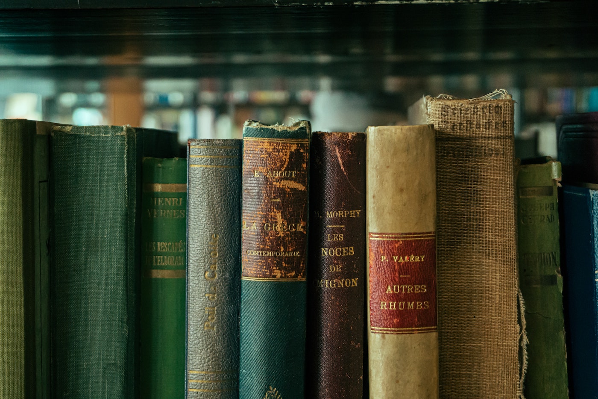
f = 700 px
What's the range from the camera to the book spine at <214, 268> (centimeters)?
The range from the camera to the book spine at <214, 268> is 30.2 cm.

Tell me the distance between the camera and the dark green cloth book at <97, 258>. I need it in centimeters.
From the look of it, the dark green cloth book at <97, 258> is 31.0 cm from the camera.

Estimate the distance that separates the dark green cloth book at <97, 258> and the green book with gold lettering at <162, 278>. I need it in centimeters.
distance from the dark green cloth book at <97, 258> to the green book with gold lettering at <162, 278> is roughly 3.0 cm

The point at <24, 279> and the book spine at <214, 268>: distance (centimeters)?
Taking depth into account, the point at <24, 279> and the book spine at <214, 268> are 8.2 cm apart.

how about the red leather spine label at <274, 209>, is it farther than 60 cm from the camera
No

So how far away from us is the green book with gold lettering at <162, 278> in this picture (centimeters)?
The range from the camera to the green book with gold lettering at <162, 278> is 31.9 cm.

